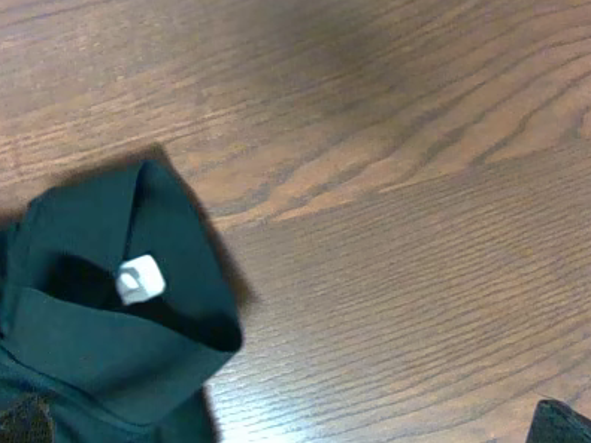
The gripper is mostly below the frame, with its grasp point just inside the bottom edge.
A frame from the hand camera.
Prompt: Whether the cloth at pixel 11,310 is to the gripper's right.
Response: No

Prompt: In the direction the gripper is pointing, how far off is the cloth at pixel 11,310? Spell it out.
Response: Eighteen centimetres

